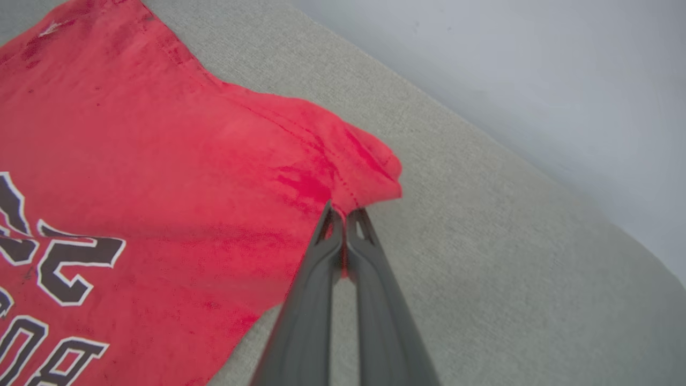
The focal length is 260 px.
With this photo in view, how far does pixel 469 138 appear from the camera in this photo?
25.3cm

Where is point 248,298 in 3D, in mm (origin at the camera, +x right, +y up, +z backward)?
(-65, -77, -183)

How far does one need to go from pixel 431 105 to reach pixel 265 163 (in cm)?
17.0

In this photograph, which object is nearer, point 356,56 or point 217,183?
point 217,183

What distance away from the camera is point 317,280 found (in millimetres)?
70

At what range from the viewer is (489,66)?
13.04 inches

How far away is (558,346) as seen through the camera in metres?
0.209

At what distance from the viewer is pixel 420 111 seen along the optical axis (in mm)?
253

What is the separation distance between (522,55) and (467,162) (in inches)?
6.67

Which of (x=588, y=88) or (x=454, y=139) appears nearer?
(x=454, y=139)

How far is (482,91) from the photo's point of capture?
0.368 m

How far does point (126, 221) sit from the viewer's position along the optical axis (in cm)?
18.2

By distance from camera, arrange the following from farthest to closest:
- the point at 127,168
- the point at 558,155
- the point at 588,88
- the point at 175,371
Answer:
the point at 558,155 → the point at 588,88 → the point at 127,168 → the point at 175,371

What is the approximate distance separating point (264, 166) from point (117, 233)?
113 millimetres

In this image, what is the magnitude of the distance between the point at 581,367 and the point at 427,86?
1.254ft

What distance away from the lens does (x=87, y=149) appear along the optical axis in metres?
0.191

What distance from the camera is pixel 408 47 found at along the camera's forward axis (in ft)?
1.239

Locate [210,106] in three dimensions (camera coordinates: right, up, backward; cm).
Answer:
(-10.7, 6.8, -21.4)

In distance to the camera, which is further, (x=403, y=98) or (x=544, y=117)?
(x=544, y=117)

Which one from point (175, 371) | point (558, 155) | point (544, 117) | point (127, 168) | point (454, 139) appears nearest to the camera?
point (175, 371)

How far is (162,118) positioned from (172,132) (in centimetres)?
1.6

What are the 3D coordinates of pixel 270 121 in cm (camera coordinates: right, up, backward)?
(-5.6, 5.4, -20.8)

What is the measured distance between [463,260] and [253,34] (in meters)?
0.278
